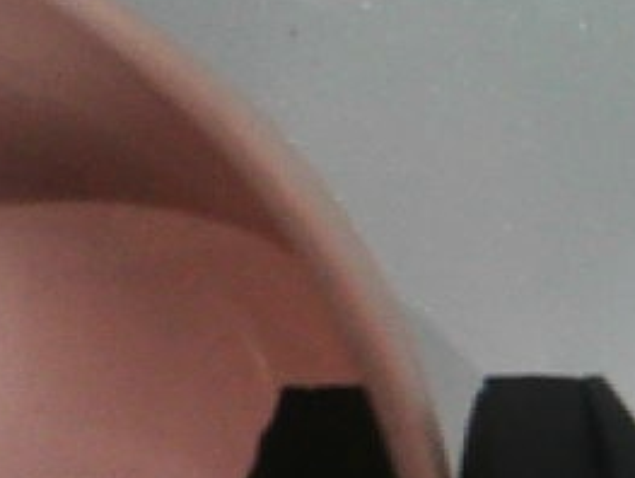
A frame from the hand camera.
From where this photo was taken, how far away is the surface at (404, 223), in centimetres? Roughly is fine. I'd say 18 cm.
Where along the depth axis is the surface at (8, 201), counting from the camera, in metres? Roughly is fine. I'd estimate 0.15 m.
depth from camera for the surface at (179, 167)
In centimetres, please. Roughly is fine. Close to 15 cm.
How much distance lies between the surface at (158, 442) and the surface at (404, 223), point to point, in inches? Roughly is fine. I get 2 in.
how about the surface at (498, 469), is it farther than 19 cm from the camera No
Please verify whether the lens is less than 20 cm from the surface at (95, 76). Yes
